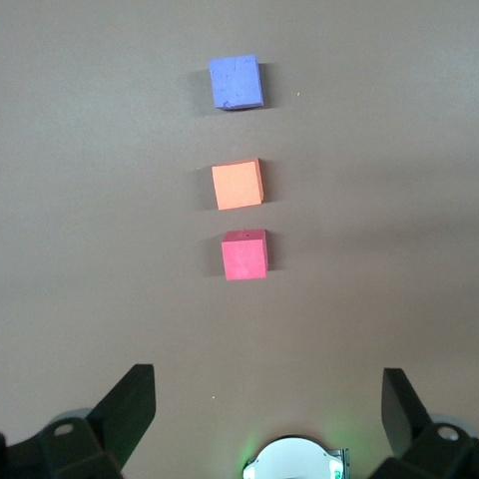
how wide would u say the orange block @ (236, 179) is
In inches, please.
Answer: That'd be about 2.5 inches.
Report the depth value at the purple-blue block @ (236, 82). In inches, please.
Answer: Somewhere near 19.6 inches.
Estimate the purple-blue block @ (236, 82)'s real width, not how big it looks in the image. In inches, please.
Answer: Close to 2.4 inches.
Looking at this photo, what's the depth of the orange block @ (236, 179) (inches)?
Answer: The camera is 20.7 inches from the orange block @ (236, 179).
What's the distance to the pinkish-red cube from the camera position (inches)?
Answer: 22.0 inches or so.
